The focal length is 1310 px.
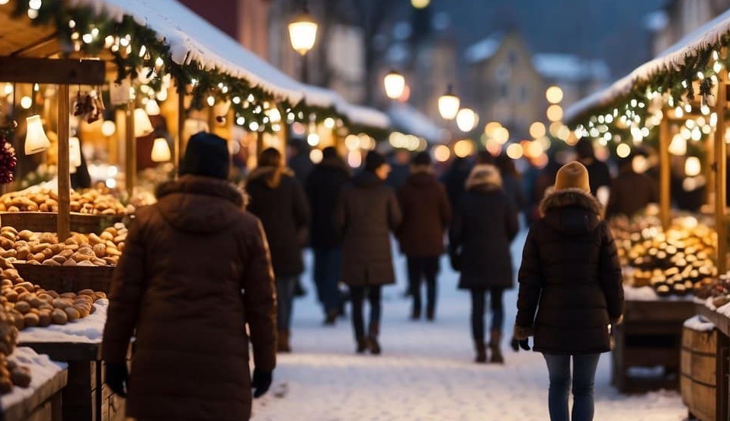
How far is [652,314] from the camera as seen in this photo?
38.1 ft

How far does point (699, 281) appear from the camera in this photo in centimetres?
1167

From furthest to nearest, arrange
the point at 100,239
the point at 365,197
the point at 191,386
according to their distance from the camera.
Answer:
the point at 365,197 → the point at 100,239 → the point at 191,386

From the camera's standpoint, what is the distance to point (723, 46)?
7705 mm

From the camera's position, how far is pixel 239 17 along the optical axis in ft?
112

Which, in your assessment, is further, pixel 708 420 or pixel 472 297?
pixel 472 297

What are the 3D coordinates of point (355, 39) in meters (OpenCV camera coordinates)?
(-0.54, -9.60, 73.13)

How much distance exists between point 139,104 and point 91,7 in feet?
22.1

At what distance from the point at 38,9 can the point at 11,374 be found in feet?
5.92

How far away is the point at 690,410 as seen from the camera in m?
9.66

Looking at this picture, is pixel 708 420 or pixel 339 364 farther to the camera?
pixel 339 364

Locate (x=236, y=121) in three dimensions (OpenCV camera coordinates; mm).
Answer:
(-1307, -904, 13314)

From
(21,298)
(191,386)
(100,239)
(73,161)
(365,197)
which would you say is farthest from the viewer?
(365,197)

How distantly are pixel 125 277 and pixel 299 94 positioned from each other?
9503 millimetres

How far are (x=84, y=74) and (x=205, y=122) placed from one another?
958cm

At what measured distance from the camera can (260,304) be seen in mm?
5916

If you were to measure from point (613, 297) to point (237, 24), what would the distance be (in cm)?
2699

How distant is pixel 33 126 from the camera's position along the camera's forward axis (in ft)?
33.8

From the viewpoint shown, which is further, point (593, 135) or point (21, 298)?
point (593, 135)

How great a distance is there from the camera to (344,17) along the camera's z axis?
156 feet

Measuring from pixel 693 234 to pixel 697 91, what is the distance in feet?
8.39

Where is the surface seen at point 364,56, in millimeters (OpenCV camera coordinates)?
(-15, -5647, 47950)

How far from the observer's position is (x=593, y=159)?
1637cm
